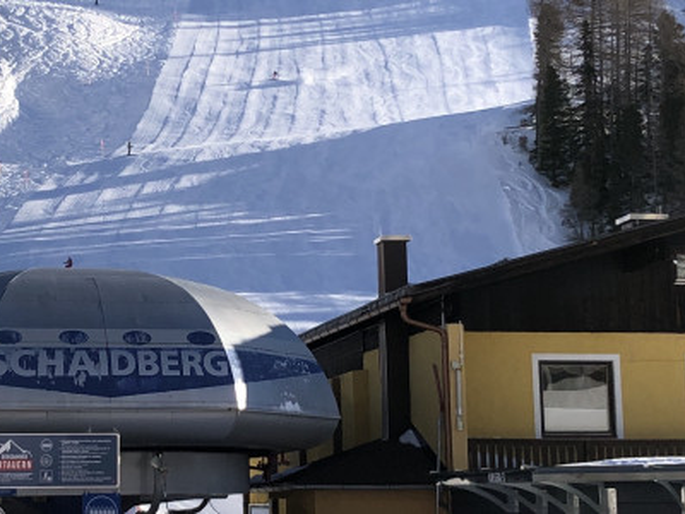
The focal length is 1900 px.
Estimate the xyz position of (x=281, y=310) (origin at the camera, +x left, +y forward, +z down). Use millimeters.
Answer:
(1792, 55980, 1589)

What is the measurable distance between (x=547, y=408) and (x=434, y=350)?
1.63 m

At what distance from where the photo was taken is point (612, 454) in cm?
2405

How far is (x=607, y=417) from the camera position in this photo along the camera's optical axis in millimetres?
24520

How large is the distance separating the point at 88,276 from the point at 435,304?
15.1 ft

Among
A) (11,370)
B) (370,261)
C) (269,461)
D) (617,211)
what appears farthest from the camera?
(617,211)

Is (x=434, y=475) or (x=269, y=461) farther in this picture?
(x=269, y=461)

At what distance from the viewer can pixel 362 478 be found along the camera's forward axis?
2430 cm

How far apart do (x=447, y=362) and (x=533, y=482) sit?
4037 mm

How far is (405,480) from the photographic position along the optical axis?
79.7ft

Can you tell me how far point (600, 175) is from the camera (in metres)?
77.0

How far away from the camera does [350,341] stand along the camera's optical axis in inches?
1152

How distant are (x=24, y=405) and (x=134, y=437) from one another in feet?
4.60

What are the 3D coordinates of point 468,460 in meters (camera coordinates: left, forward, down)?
(-1.56, 23.56, 2.51)

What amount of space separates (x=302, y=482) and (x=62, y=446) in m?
5.00

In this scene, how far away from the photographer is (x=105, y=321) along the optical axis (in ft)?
72.6

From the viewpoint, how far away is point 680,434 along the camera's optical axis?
24597 mm

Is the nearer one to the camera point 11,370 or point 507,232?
point 11,370

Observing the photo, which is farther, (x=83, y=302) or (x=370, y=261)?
(x=370, y=261)

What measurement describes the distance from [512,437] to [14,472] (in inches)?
280

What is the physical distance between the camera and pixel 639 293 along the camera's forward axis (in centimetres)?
2486

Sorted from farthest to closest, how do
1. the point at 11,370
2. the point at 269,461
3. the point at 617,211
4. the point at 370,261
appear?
the point at 617,211
the point at 370,261
the point at 269,461
the point at 11,370

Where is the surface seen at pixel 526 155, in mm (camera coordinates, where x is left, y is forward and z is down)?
(-7644, 79119, -4232)
